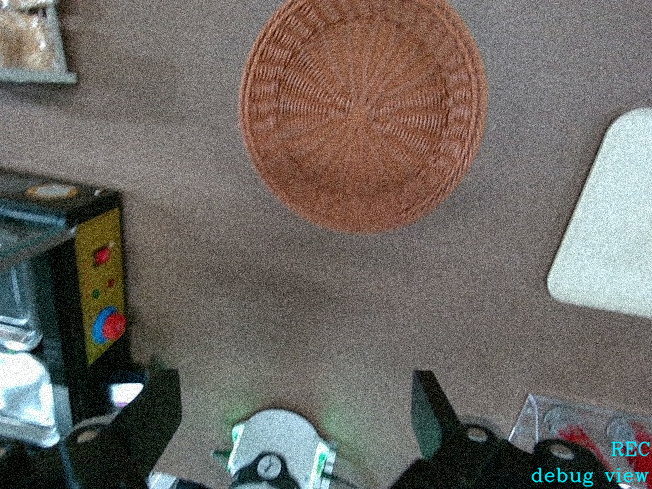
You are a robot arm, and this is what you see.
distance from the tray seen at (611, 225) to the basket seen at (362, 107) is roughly 370mm
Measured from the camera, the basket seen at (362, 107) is 506mm away.
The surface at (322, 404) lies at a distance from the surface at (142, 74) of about 601mm.
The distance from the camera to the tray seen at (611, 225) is 528mm.
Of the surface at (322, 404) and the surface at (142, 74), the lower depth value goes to the surface at (142, 74).
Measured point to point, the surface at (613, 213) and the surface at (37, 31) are 774mm apart.
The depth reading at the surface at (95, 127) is 571mm.
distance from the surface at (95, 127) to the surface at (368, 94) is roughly 397mm
